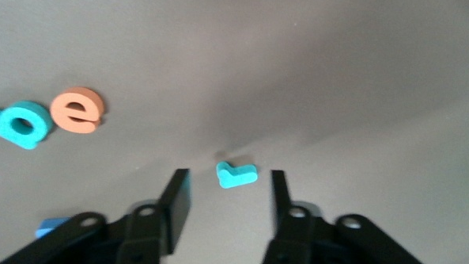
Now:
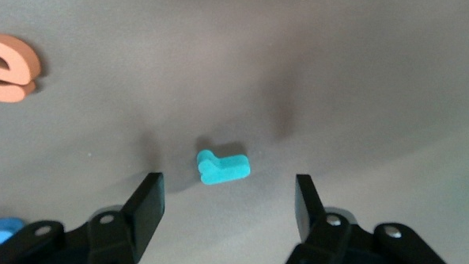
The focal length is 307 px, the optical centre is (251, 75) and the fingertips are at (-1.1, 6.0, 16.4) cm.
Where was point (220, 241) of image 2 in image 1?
[238, 233]
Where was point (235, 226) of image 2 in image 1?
[249, 221]
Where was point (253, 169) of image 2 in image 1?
[260, 174]
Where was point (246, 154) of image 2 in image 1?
[254, 163]
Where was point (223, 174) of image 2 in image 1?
[236, 180]
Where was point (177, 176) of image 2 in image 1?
[202, 181]
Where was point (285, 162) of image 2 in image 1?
[287, 167]
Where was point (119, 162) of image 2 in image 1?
[158, 172]
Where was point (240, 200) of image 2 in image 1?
[251, 200]
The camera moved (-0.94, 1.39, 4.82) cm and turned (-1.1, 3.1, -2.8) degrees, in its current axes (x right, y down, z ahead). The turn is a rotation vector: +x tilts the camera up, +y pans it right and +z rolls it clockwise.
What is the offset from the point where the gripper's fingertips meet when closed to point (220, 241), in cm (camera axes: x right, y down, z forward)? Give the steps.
Match in image 1: (238, 233)
Lens distortion: small
Without the rotation = (238, 233) rotated by (1.1, -3.1, 2.8) degrees = (214, 225)
Parallax in y = 225 - 241 = -16 px
Pixels from centre = 225 - 75 = 150 px
Depth = (focal length * move down - pixels from centre * move ahead) / parallax = (307 * 1.39 - 150 * 4.82) / (-16) = (426.73 - 723) / (-16) = -296.27 / (-16) = 18.5 cm
Right of the camera = (x - centre x) * depth / focal length = (220 - 251) * 18.5 / 307 = -1.9 cm
Down from the camera = (y - centre y) * depth / focal length = (241 - 75) * 18.5 / 307 = 10.0 cm
From the fingertips = (right, down, depth) - fingertips = (-1.9, 10.0, 18.5) - (-1.1, 6.0, 16.4) = (-0.8, 4.0, 2.1) cm
Between the fingers? no
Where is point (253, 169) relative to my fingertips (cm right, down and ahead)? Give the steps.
Match in image 1: (260, 174)
Lens distortion: small, but there's too little parallax to triangulate reliably
Depth: about 16.6 cm
Right of the camera = (x - centre x) * depth / focal length = (253 - 251) * 16.6 / 307 = 0.1 cm
Down from the camera = (y - centre y) * depth / focal length = (169 - 75) * 16.6 / 307 = 5.1 cm
From the fingertips = (right, down, depth) - fingertips = (0.1, 5.1, 16.6) - (-1.1, 6.0, 16.4) = (1.2, -0.9, 0.2) cm
Between the fingers? yes
